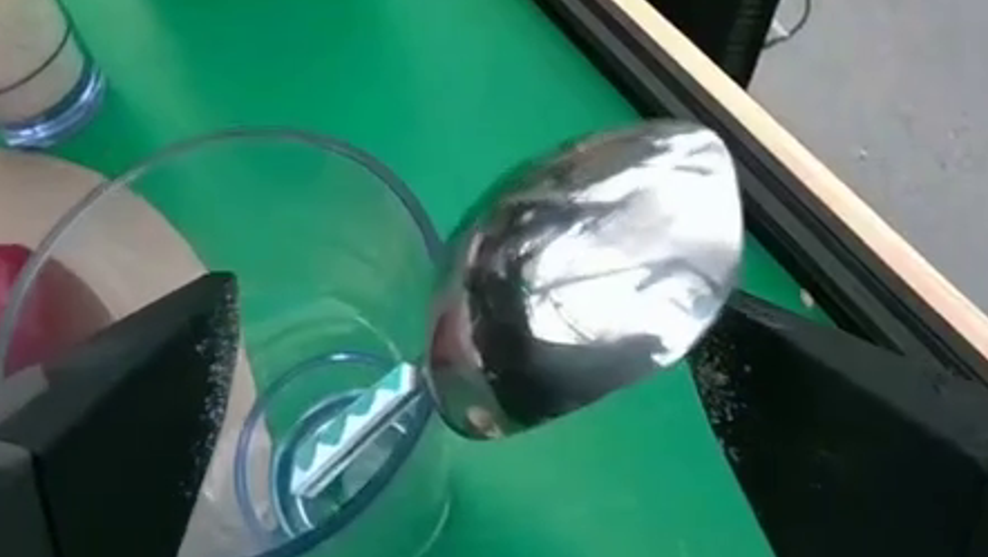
<question>In the picture from the camera on the wrist, what's the up/down difference between the spoon at column 580, row 280 and the gripper's direction line, in centimeters? A rough figure will do.</question>
<answer>up 1</answer>
